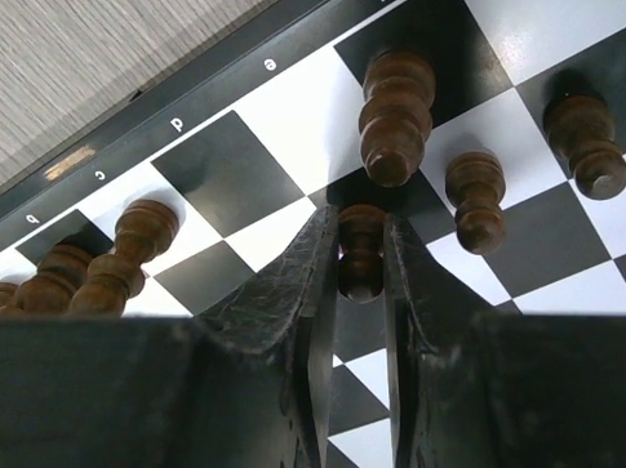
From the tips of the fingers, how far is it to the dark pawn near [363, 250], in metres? 0.013 m
